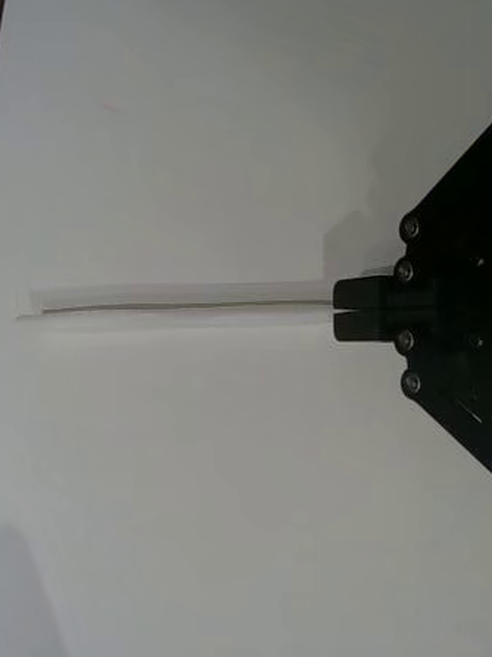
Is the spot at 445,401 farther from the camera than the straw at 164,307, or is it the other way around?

My answer is the straw at 164,307.

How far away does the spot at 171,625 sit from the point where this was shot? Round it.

Close to 22 cm.

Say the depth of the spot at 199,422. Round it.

Roughly 22 cm from the viewpoint.

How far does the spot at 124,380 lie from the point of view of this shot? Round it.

It's 24 cm away.

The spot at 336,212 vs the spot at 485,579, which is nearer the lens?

The spot at 485,579.

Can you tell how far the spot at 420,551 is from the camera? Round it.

17 cm, roughly.

